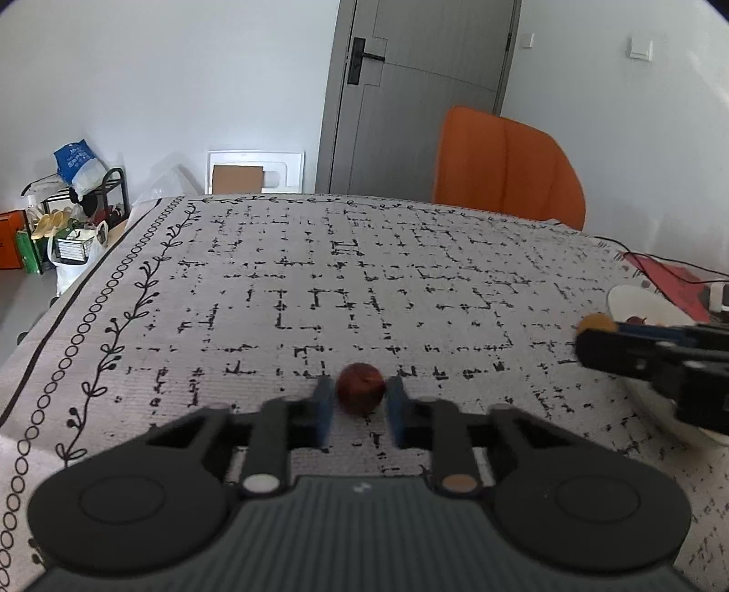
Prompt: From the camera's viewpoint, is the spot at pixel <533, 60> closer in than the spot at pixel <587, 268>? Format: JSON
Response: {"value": false}

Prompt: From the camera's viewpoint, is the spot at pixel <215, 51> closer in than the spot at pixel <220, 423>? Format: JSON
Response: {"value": false}

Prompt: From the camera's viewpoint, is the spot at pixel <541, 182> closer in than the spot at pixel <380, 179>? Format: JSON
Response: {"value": true}

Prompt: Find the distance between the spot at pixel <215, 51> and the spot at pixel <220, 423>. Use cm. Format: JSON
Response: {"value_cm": 164.8}

